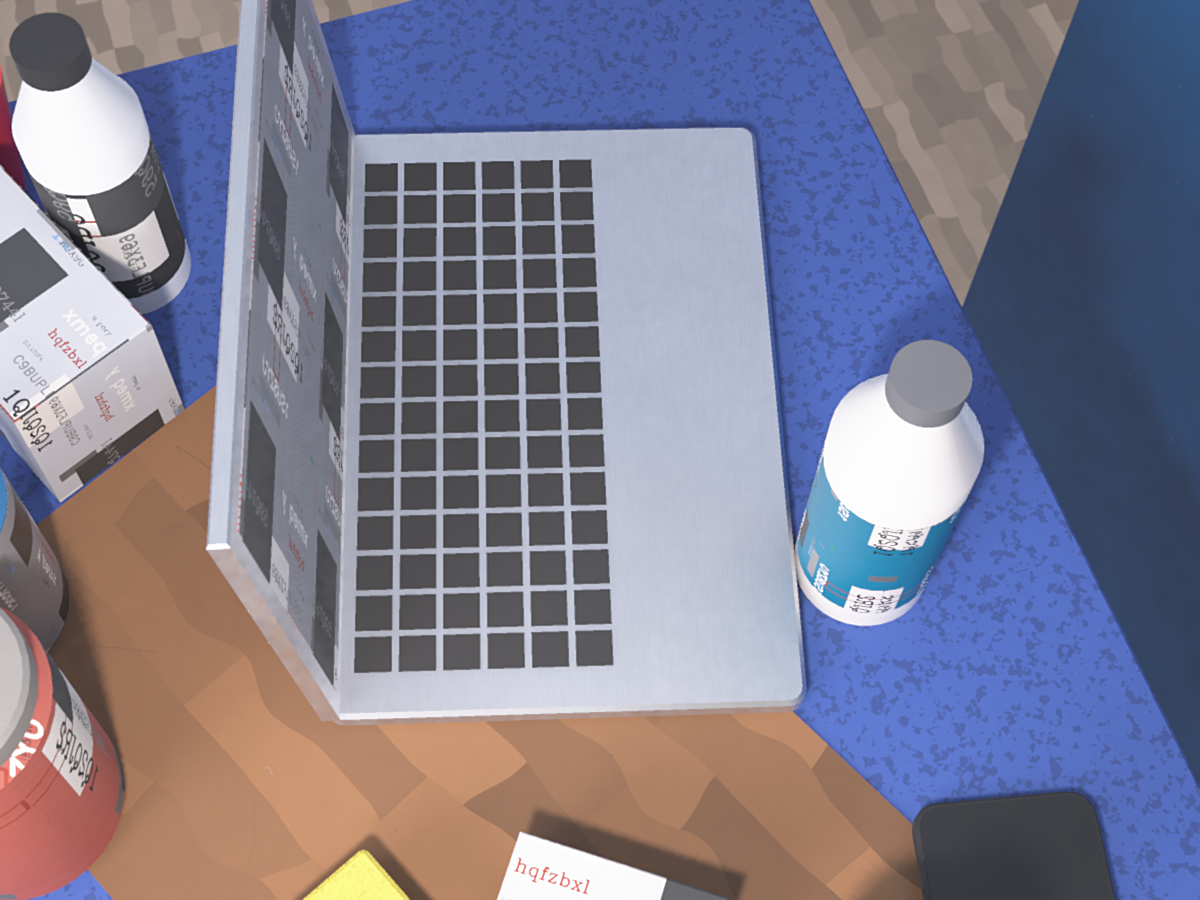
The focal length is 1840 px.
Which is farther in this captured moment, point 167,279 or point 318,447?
point 167,279

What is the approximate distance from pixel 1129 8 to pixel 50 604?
0.75m

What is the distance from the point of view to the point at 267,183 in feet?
2.31

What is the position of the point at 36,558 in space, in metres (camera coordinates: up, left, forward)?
(-0.045, 0.231, 0.754)

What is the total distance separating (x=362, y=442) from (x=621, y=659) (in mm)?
156

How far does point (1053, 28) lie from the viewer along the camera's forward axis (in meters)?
2.01

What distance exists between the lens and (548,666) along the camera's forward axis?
78.7 centimetres

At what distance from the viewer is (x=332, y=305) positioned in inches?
32.28

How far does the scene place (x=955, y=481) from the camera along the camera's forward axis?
0.70 m

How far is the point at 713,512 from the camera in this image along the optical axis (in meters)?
0.82

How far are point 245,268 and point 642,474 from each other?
236 millimetres

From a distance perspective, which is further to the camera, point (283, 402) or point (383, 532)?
point (383, 532)

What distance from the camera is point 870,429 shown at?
69.6 cm

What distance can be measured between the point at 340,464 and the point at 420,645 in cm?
8.9

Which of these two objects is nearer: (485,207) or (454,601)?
(454,601)

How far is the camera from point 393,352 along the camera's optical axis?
0.85 m

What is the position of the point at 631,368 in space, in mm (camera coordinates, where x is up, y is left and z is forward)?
(38, -15, 854)
